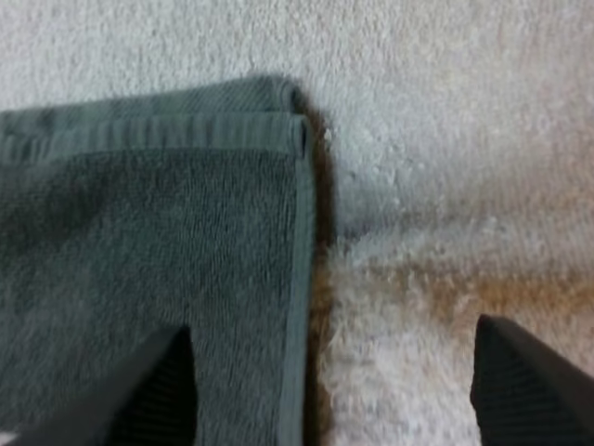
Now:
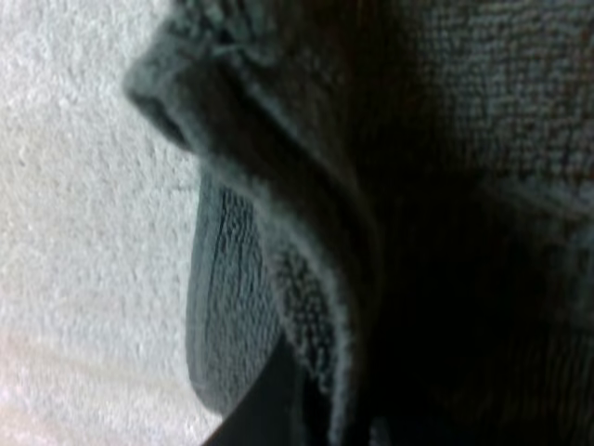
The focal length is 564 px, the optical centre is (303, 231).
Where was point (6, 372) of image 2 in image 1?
out of view
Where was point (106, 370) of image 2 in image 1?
out of view
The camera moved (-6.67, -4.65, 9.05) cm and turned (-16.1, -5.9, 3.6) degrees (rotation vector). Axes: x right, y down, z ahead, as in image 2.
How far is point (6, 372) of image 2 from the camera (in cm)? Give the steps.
In image 1: out of view, so can't triangulate
Depth by eye ≈ 30.2 cm
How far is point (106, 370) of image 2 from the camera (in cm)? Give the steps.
In image 1: out of view, so can't triangulate
Depth by eye ≈ 25.7 cm
